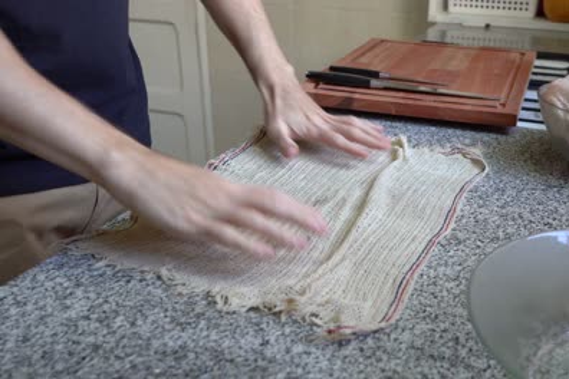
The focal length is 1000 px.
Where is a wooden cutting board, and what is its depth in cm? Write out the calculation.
Location: (436, 68)
Opposite edges: (306, 82), (528, 79)
Apparent size = √((528 - 306)² + (82 - 79)²) = 222 px
Physical size ≈ 33.2 cm
Depth = focal length × physical size / apparent size = 1000 × 33.2 / 222 = 149.5 cm
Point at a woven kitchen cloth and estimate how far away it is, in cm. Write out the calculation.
Location: (334, 263)
Opposite edges: (69, 249), (483, 171)
Apparent size = √((483 - 69)² + (249 - 171)²) = 421 px
Physical size ≈ 43.3 cm
Depth = focal length × physical size / apparent size = 1000 × 43.3 / 421 = 102.9 cm
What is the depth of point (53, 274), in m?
0.98
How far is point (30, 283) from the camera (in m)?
0.97
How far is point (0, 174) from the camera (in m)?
1.31
